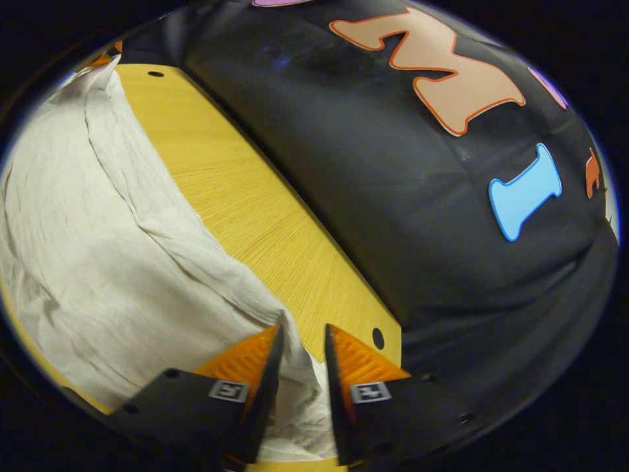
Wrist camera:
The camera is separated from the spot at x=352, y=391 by 5.9 centimeters.
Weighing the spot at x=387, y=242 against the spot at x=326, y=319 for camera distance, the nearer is the spot at x=326, y=319.
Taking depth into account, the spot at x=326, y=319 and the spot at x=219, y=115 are 51.7 centimeters apart.
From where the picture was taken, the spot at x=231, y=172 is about 29.5 centimeters away.
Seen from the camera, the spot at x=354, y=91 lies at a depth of 28.8 centimeters.
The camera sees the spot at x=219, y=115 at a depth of 37.4 centimeters.
